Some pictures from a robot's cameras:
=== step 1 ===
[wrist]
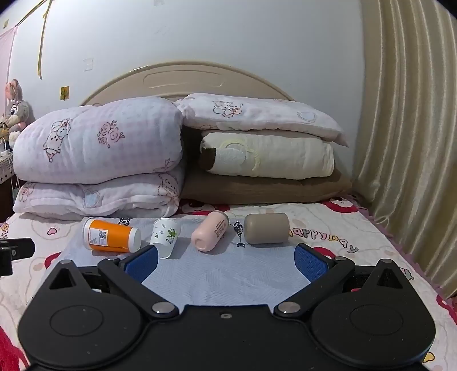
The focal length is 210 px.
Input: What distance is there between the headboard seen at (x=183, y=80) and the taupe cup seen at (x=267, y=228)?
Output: 83.5cm
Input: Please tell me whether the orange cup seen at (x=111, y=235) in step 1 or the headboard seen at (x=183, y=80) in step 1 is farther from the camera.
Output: the headboard
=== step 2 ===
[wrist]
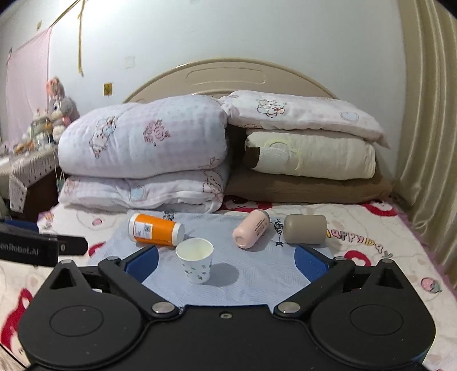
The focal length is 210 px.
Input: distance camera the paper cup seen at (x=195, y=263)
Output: 38.2cm
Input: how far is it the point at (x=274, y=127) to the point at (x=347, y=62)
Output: 72.0cm
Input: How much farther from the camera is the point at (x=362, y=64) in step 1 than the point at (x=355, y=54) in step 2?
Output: 14.0cm
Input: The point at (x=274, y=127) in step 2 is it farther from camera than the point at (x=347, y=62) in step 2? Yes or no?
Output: no
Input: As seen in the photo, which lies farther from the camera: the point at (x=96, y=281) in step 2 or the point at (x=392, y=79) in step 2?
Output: the point at (x=392, y=79) in step 2
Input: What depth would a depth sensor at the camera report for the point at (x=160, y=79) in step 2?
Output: 96.4cm
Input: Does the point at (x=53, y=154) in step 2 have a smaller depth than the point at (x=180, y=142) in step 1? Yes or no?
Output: no
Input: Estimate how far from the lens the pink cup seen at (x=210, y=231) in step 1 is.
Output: 48.2cm
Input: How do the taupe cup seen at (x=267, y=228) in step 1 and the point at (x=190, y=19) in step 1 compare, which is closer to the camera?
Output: the taupe cup seen at (x=267, y=228) in step 1
